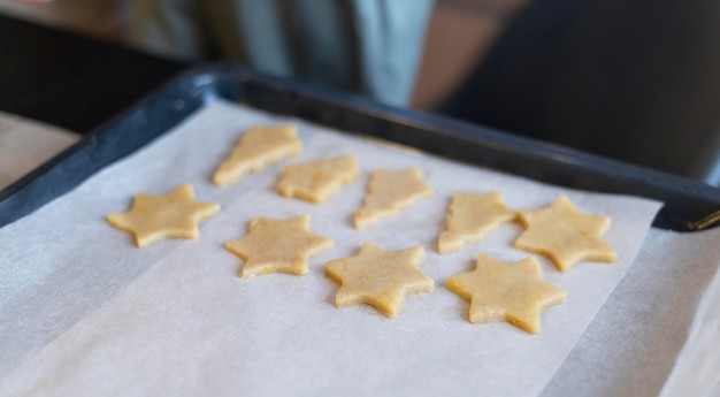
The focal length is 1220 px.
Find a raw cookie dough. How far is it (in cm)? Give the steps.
Location: (506, 292)
Endpoints: (447, 282), (564, 300)
Size in pixels = √((564 − 447)² + (300 − 282)²) = 118 px
True size ≈ 6.3 cm
Distance from the camera = focal length × true size / size in pixels = 1220 × 6.3 / 118 = 65.1 cm
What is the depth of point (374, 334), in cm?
63.1
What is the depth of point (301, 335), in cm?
62.8
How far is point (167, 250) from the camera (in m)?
0.684
